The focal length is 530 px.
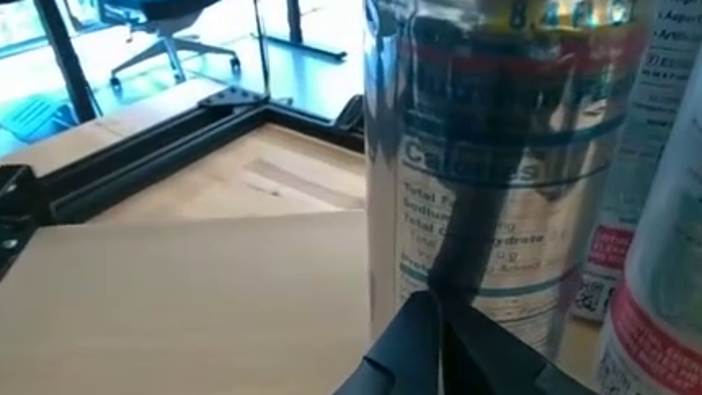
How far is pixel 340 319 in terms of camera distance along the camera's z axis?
0.664 feet

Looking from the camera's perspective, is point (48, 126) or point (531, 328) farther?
point (48, 126)

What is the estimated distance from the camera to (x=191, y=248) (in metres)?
0.241

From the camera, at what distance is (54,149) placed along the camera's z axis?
62.9 centimetres

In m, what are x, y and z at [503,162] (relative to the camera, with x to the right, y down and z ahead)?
(0.028, -0.006, 0.095)

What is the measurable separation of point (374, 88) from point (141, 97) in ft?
9.964

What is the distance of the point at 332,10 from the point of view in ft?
12.821

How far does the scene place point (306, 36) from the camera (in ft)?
11.583

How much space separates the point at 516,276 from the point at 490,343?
0.108ft

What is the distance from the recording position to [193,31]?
10.691 feet

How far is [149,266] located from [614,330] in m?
0.183

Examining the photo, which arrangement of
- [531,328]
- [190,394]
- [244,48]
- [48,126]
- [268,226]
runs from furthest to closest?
1. [244,48]
2. [48,126]
3. [268,226]
4. [190,394]
5. [531,328]

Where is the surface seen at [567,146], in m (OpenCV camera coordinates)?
(0.040, -0.009, 0.094)

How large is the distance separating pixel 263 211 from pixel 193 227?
26.3 cm

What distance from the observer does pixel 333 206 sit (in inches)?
20.31

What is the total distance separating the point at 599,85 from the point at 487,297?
0.047 metres

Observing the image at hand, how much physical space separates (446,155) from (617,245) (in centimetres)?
10.4

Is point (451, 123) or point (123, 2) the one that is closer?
point (451, 123)

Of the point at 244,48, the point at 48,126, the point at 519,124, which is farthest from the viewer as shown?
the point at 244,48

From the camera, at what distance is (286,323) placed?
0.201 metres

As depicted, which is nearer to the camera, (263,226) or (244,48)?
(263,226)

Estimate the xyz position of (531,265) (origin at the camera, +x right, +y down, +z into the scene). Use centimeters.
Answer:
(3.8, 1.4, 10.7)

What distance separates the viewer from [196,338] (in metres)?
0.198
